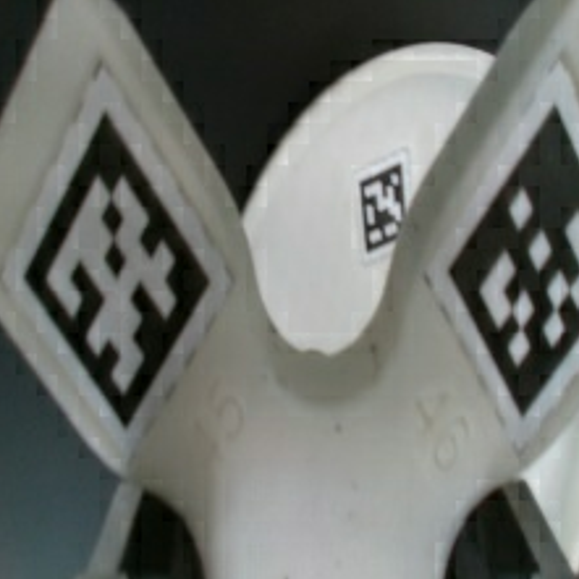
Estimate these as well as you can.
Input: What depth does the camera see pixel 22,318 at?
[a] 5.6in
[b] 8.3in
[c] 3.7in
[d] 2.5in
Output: d
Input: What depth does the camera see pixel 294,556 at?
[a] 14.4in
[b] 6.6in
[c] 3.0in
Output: c
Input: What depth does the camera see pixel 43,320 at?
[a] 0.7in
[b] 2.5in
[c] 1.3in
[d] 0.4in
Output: b
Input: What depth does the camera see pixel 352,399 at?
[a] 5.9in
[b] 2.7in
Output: b
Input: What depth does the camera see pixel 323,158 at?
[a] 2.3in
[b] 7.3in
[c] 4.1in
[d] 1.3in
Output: b
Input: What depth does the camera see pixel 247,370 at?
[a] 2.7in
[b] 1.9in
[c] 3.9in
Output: a
